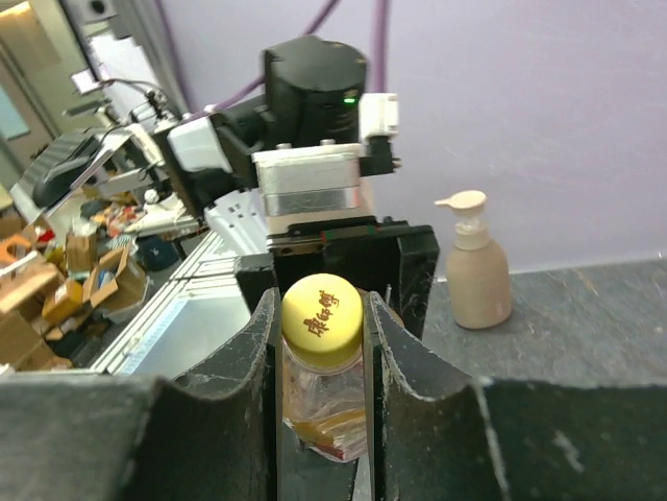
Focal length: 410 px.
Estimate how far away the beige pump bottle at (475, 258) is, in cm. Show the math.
Real span ≈ 8.1 cm
Edges: (446, 263), (505, 255)
Span in pixels = √((505 - 446)² + (263 - 255)²) = 60 px
Depth = focal length · real span / span in pixels = 410 · 8.1 / 60 = 55.4 cm
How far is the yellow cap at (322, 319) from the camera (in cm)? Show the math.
Real span ≈ 3.0 cm
Edges: (322, 273), (322, 366)
Span in pixels = 366 - 273 = 93 px
Depth = focal length · real span / span in pixels = 410 · 3.0 / 93 = 13.2 cm
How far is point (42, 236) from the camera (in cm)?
345.7
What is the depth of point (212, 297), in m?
0.916
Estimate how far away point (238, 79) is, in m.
0.694
